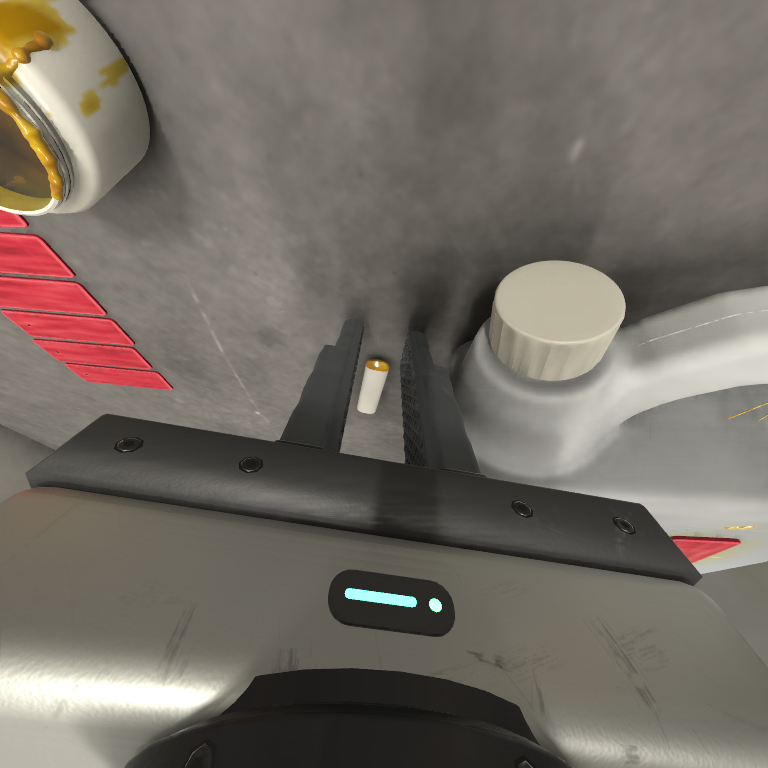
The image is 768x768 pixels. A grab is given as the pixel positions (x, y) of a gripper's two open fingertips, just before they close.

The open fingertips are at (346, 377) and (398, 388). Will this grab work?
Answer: Yes

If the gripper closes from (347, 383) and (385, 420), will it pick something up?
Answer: No

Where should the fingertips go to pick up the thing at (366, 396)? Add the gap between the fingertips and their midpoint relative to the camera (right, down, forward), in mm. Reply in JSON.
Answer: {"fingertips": [[348, 378], [397, 387]], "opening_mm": 38, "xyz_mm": [-9, 0, 265]}

